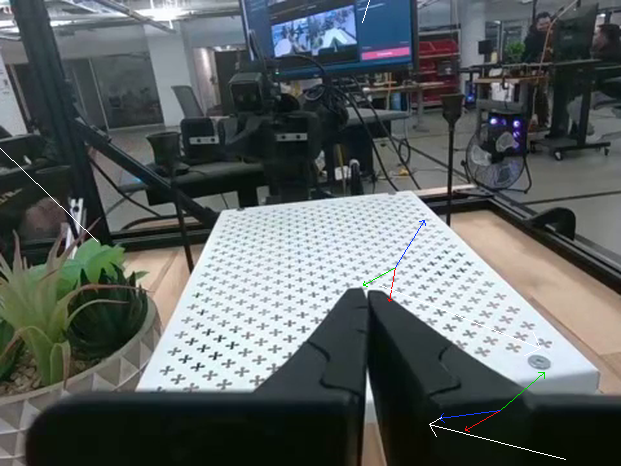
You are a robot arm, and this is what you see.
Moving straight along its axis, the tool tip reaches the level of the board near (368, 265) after 18.4 cm.
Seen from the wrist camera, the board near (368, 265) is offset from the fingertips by 1.9 cm right.
